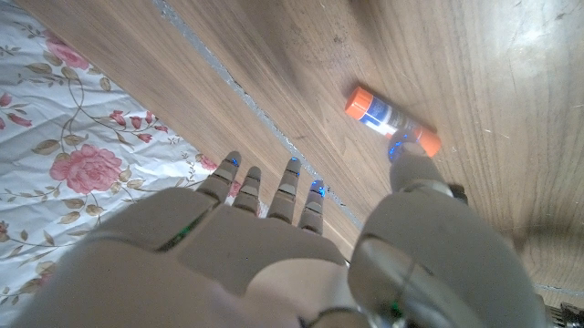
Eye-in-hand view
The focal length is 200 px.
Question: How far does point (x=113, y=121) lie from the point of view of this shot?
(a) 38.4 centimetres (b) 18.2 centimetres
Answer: (a) 38.4 centimetres

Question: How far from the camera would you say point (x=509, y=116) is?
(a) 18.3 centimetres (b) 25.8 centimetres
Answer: (a) 18.3 centimetres

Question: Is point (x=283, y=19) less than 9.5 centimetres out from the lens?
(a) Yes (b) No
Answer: (b) No

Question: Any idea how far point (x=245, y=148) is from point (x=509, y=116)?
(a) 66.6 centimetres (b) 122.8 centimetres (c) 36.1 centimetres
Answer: (c) 36.1 centimetres

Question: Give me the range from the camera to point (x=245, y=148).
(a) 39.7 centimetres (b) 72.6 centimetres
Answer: (a) 39.7 centimetres

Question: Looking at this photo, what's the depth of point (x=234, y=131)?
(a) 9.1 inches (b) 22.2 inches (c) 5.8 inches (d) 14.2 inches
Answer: (d) 14.2 inches

